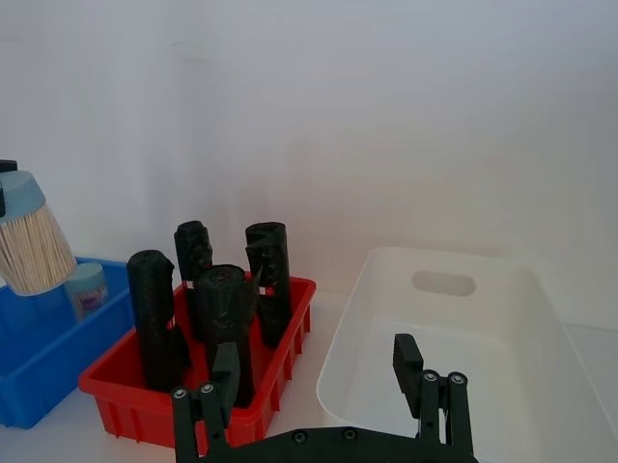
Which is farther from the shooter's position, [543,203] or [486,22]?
[543,203]

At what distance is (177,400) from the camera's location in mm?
136

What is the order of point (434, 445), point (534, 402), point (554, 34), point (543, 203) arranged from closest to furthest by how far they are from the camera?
point (434, 445) → point (534, 402) → point (554, 34) → point (543, 203)

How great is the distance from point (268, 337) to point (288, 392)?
0.247ft

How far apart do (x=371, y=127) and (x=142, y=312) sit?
1.182 ft

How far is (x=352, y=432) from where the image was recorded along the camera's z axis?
11.6 centimetres

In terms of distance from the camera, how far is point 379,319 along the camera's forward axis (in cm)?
53.7

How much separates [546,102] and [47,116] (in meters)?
0.76

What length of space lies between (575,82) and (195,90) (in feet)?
1.61

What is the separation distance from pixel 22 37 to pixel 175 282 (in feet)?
1.51

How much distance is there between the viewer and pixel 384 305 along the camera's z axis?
54.3 centimetres

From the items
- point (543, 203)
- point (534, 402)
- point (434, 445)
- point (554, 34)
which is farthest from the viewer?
point (543, 203)

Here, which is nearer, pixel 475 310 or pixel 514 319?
pixel 514 319

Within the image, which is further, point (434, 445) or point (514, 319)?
point (514, 319)

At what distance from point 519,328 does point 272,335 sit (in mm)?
295

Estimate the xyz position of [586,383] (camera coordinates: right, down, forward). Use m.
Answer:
(0.211, 0.115, 0.284)

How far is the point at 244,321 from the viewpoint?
344 millimetres

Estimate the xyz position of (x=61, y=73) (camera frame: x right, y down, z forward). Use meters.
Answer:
(-0.399, -0.257, 0.611)

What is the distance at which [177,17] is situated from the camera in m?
0.53

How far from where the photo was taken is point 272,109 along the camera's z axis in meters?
0.54

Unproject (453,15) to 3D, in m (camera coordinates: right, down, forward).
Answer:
(0.170, -0.251, 0.438)

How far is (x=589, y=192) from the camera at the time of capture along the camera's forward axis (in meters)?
0.47

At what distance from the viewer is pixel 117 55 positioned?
572 mm
